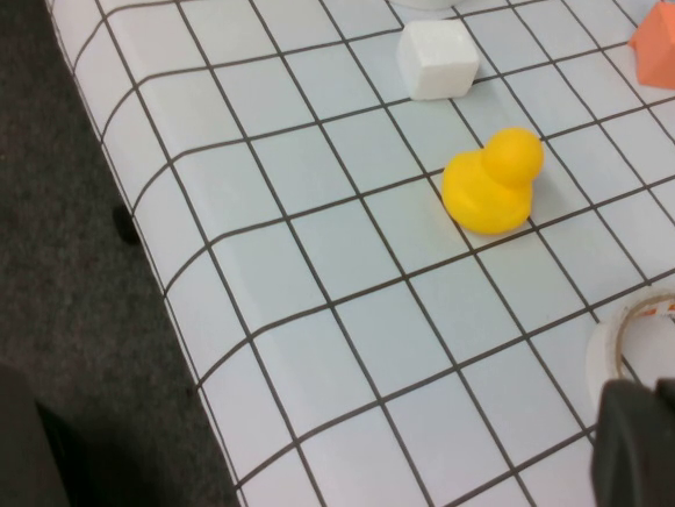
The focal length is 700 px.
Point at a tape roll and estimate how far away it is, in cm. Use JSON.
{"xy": [668, 326], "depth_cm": 35.4}
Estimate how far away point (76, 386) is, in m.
0.912
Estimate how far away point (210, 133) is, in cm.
36.6
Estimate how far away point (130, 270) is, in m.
1.007
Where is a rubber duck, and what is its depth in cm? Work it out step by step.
Location: (494, 186)
Edge pixels: (476, 233), (502, 130)
Apparent size = sqrt((502 - 476)^2 + (233 - 130)^2) = 106 px
Real size ≈ 5.4 cm
Depth = focal length * real size / apparent size = 700 * 5.4 / 106 = 35.7 cm
